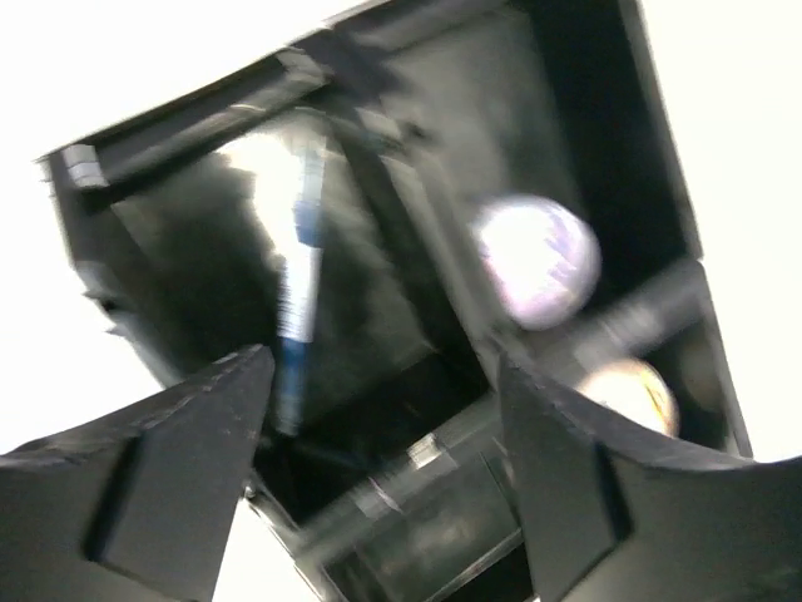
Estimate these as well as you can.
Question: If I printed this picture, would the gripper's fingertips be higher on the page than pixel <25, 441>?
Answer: yes

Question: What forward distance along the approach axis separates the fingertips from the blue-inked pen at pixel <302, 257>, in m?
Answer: 0.093 m

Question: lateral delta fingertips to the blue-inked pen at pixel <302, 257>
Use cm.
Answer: left by 4.4 cm

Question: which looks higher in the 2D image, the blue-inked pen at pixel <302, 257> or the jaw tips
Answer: the blue-inked pen at pixel <302, 257>

